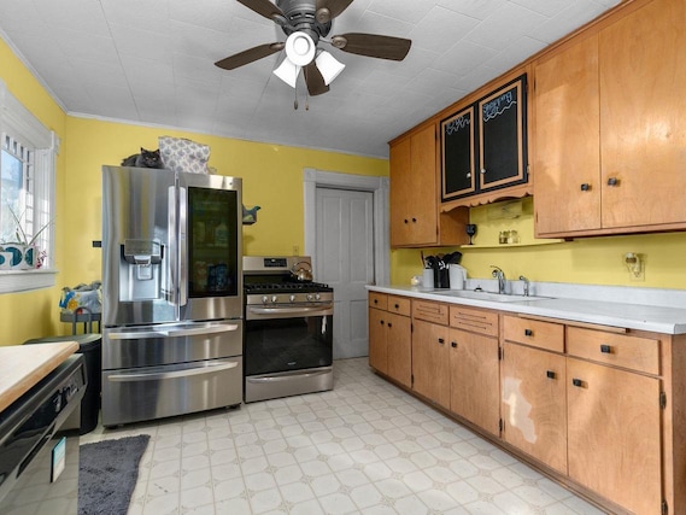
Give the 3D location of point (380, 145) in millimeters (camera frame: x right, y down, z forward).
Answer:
(414, -1273, 4027)

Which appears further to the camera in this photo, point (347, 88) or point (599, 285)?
point (347, 88)

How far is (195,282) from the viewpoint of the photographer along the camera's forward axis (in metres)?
2.63

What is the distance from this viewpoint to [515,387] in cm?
208

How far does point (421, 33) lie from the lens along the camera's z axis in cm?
209

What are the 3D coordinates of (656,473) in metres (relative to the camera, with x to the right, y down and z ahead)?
(1.25, 0.87, 1.47)

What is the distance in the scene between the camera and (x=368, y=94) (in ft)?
9.23

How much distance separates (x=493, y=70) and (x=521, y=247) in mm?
1317

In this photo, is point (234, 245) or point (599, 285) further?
point (234, 245)

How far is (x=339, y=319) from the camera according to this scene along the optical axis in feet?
13.9

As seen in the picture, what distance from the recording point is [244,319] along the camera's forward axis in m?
2.87

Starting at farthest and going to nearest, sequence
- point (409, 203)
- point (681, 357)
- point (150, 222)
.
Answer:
1. point (409, 203)
2. point (150, 222)
3. point (681, 357)

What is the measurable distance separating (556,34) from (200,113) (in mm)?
2716

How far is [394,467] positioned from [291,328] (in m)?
1.38

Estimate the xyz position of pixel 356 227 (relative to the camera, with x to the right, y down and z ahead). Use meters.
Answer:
(0.15, -0.37, 4.37)

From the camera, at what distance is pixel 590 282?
2343 mm

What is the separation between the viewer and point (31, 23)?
191 centimetres

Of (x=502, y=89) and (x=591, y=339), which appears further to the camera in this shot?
(x=502, y=89)

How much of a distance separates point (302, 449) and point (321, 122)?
8.97 ft

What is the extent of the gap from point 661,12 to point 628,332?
4.98 ft

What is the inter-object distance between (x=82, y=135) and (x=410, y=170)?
3.06m

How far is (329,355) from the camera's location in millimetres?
3175

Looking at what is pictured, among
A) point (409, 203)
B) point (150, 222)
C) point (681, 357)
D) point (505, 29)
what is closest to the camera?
point (681, 357)
